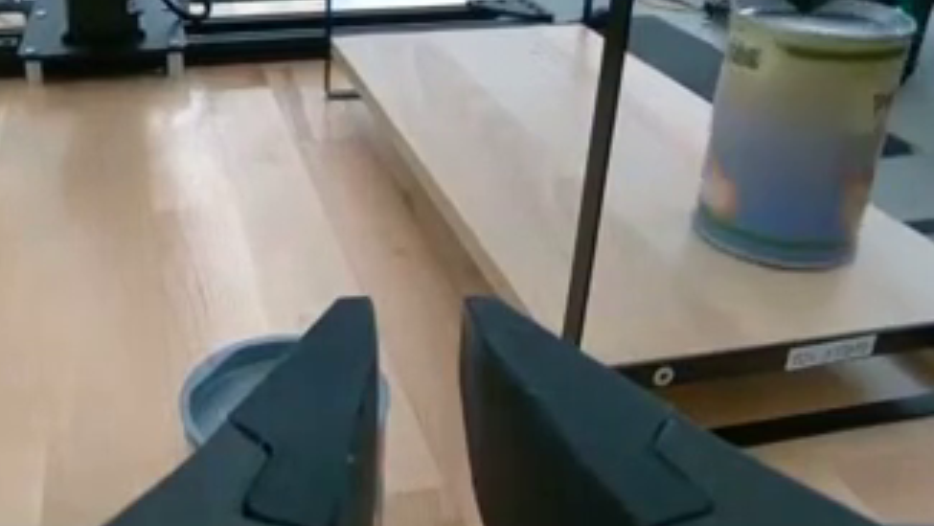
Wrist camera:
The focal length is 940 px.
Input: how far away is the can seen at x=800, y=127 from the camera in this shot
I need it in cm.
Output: 35.8 cm
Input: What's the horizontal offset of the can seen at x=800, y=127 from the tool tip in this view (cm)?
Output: 16.9 cm to the right
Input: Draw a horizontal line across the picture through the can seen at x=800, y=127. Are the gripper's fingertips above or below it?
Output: below
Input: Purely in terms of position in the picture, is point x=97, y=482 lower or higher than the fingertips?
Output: lower
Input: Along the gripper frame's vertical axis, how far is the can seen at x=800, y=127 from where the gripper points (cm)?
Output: 4.7 cm down
